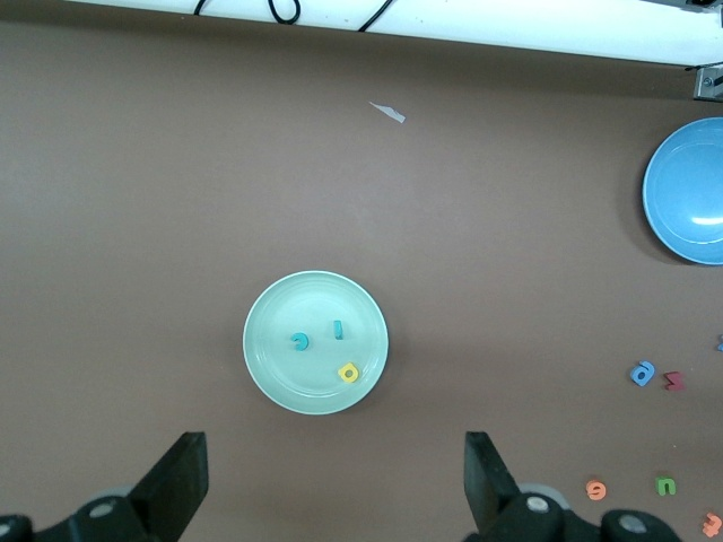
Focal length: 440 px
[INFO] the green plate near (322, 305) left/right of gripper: left
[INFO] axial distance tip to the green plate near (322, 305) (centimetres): 45
